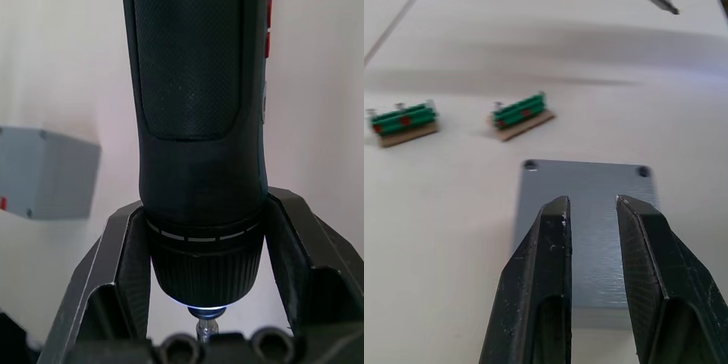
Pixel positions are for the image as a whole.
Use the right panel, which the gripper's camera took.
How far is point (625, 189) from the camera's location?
154 millimetres

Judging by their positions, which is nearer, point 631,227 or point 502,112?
point 631,227

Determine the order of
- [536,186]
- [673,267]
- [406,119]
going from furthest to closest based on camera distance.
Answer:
[406,119] > [536,186] > [673,267]

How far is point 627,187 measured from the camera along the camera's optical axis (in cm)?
15.5

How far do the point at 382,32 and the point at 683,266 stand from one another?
394mm

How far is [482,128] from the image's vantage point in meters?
0.255

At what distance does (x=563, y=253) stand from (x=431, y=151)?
201 mm

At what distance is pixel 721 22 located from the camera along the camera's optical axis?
0.365 metres

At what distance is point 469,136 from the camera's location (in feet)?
0.818

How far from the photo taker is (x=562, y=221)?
7.4 cm

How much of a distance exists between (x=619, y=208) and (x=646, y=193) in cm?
6.9

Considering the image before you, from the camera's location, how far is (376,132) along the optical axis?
0.773 feet

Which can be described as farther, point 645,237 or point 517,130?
point 517,130

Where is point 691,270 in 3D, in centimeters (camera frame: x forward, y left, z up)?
(6.1, -3.1, -1.9)

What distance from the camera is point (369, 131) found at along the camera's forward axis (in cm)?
25.1

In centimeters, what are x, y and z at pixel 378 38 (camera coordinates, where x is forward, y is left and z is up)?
(33.3, 18.1, 15.5)
